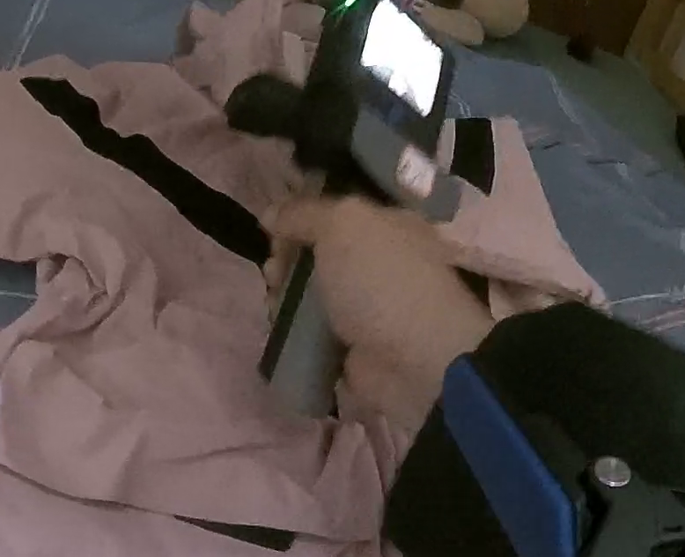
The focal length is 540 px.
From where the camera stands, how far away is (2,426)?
0.636ft

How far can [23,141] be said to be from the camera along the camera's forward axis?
0.358m

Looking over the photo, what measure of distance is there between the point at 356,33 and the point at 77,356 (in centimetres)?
20.4

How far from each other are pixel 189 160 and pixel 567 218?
46.5 centimetres

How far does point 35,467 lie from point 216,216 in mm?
246

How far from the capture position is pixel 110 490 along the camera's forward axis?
203 millimetres

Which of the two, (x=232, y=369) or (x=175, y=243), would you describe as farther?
(x=175, y=243)

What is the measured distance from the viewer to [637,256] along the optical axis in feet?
2.123

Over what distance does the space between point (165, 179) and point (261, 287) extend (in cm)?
12.4

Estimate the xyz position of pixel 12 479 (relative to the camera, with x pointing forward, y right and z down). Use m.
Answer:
(0.185, -0.130, 0.089)

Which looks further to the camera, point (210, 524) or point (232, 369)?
point (232, 369)

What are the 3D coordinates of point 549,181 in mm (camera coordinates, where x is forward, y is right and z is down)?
(692, 285, -120)

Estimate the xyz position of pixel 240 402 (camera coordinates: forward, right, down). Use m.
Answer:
(0.274, -0.050, 0.065)

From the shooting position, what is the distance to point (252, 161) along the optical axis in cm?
45.9

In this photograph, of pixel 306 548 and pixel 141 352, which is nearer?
pixel 306 548

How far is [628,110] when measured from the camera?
1119 mm

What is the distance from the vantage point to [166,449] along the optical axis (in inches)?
8.94

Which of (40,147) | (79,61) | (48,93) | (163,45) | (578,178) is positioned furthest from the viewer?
(578,178)

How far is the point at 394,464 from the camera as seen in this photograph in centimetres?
30.0

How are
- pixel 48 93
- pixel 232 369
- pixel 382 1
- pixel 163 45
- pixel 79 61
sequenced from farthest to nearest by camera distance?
1. pixel 163 45
2. pixel 79 61
3. pixel 48 93
4. pixel 232 369
5. pixel 382 1

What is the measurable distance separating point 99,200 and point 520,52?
106.2 centimetres

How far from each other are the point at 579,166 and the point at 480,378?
0.754m

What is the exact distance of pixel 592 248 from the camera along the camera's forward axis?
614 millimetres
